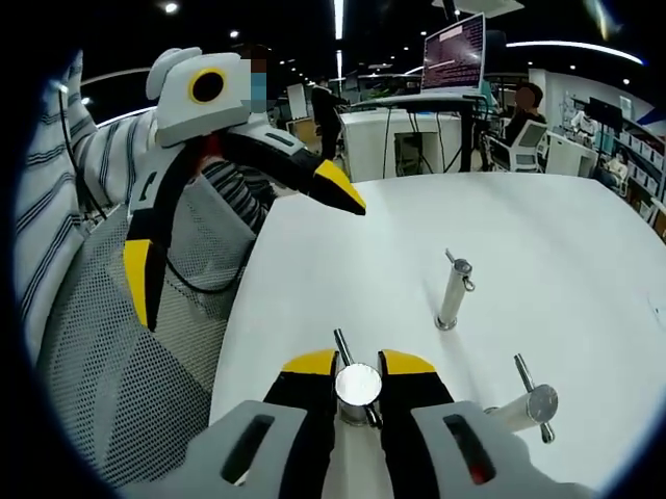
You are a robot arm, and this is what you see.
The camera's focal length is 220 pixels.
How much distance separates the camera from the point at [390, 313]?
0.181 metres
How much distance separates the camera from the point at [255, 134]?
0.146 metres
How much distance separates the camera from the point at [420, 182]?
0.389 metres
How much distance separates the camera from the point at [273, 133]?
0.154 metres
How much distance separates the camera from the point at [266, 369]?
0.151 metres
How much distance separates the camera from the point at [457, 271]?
0.123 metres
